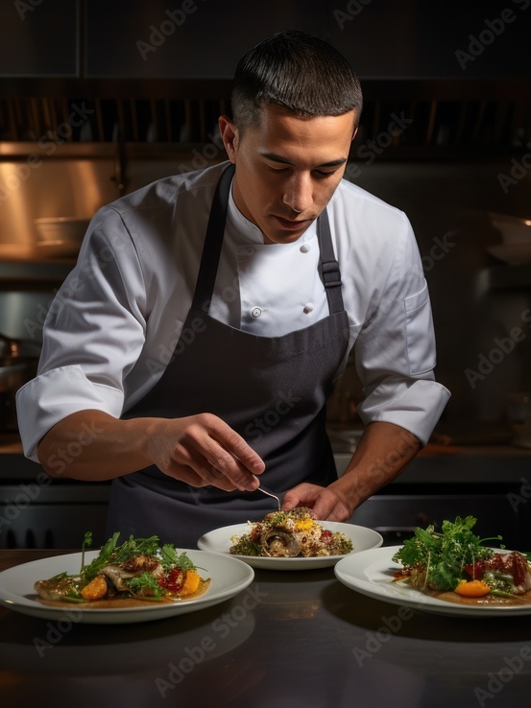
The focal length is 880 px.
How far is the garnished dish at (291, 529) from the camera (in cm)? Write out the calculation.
Opposite edges: (231, 540), (351, 540)
True size ≈ 18.9 cm
Apparent size = 351 − 231 = 120 px
Depth = focal length × true size / apparent size = 880 × 18.9 / 120 = 138.6 cm
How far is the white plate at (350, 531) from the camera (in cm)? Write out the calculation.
Opposite edges: (197, 546), (382, 541)
True size ≈ 31.1 cm
Apparent size = √((382 − 197)² + (546 − 541)²) = 185 px
Depth = focal length × true size / apparent size = 880 × 31.1 / 185 = 147.9 cm
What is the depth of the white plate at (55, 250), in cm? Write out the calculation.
Opposite edges: (34, 249), (79, 249)
True size ≈ 16.8 cm
Apparent size = 79 − 34 = 45 px
Depth = focal length × true size / apparent size = 880 × 16.8 / 45 = 328.5 cm
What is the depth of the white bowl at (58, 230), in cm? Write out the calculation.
Opposite edges: (34, 224), (89, 224)
True size ≈ 20.3 cm
Apparent size = 89 − 34 = 55 px
Depth = focal length × true size / apparent size = 880 × 20.3 / 55 = 324.8 cm
